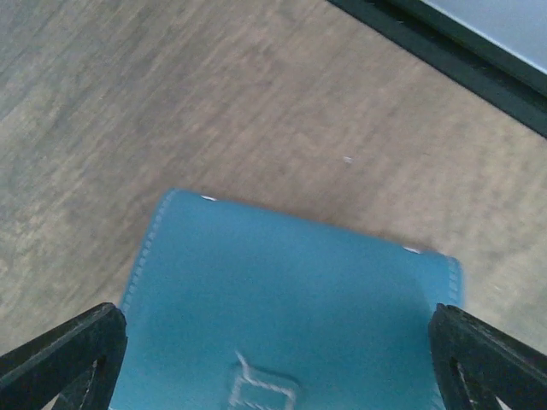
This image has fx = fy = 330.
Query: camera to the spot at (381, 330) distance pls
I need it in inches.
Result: ~4.0 inches
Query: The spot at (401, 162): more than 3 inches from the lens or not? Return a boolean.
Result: true
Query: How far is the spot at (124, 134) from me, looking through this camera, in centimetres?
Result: ~14.1 centimetres
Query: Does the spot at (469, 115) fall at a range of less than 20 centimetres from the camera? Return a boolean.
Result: true
